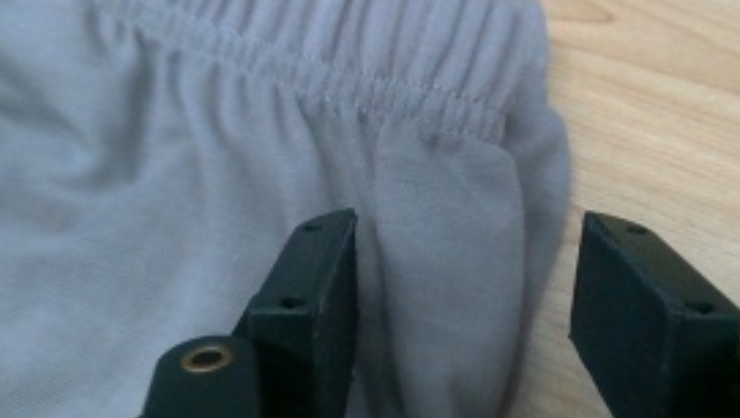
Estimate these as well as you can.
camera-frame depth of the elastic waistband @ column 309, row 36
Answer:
5 in
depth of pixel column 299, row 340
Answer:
3 in
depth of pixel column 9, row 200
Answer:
5 in
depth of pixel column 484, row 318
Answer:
4 in
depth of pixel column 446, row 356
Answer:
4 in
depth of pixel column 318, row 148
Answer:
5 in
